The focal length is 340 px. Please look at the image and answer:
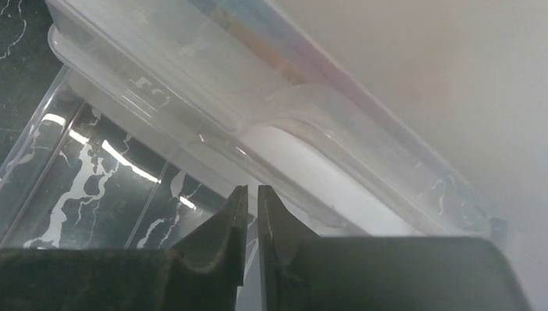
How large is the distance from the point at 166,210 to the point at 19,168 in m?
0.09

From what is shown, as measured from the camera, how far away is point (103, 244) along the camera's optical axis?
0.676ft

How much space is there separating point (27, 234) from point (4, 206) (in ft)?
0.07

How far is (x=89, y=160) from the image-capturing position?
20.6 centimetres

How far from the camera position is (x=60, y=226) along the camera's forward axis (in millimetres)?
197

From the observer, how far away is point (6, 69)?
0.19 m

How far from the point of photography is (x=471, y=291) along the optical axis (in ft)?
0.11

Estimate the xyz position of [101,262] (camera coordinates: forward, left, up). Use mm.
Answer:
(33, 17, -11)

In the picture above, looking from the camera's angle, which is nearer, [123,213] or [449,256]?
[449,256]

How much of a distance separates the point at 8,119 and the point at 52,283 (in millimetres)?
209

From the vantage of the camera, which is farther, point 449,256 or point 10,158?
point 10,158

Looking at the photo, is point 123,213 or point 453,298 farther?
point 123,213

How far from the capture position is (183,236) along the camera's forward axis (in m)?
0.09

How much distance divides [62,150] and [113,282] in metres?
0.20

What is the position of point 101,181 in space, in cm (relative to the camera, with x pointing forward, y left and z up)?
(20.8, 10.9, -1.7)

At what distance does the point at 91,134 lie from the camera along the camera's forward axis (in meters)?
0.21

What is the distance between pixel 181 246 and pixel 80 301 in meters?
0.05

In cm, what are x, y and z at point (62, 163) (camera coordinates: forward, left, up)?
(19.9, 12.9, -0.5)

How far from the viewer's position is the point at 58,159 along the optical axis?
0.20 m

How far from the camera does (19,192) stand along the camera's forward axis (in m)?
0.19

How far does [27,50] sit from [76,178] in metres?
0.08
